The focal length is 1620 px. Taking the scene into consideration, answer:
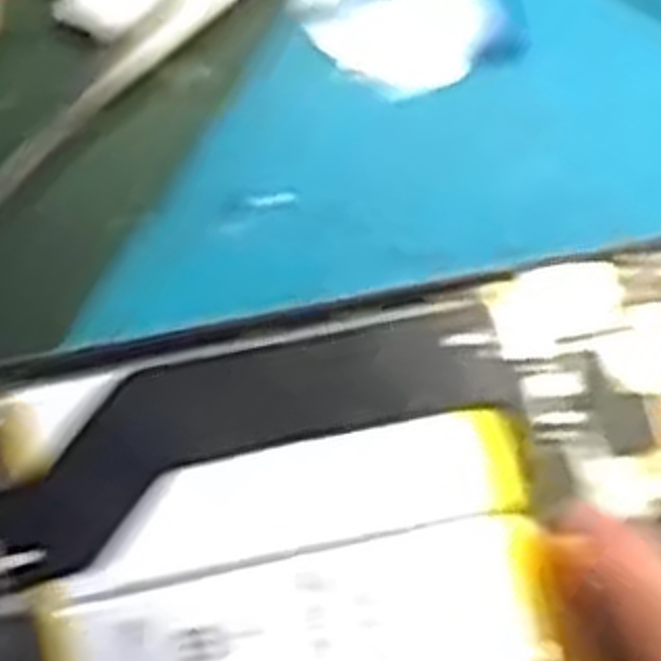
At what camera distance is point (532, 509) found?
37.3cm

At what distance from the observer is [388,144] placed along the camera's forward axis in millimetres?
412

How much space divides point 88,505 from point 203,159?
0.095 m

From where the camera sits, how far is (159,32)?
1.361 feet

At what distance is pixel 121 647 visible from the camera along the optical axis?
0.351 meters

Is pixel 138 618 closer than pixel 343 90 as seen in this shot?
Yes

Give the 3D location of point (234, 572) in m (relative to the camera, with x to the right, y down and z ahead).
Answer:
(-0.022, 0.055, 0.363)

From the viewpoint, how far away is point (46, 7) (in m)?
0.419

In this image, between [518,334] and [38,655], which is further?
[518,334]

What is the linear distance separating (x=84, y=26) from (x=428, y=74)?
88 mm

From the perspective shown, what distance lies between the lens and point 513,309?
39.1cm

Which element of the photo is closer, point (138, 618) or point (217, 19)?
point (138, 618)

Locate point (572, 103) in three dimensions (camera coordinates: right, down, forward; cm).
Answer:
(6.1, -5.7, 41.8)

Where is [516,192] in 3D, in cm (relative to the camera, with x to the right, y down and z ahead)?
(4.6, -3.4, 40.9)

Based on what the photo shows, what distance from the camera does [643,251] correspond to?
39.9 centimetres

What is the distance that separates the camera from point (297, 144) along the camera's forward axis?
0.410m

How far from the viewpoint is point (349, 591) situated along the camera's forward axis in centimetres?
36.4

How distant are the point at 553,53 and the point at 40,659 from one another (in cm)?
20.1

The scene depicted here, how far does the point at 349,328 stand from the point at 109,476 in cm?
6.8

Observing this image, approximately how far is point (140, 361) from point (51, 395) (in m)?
0.022
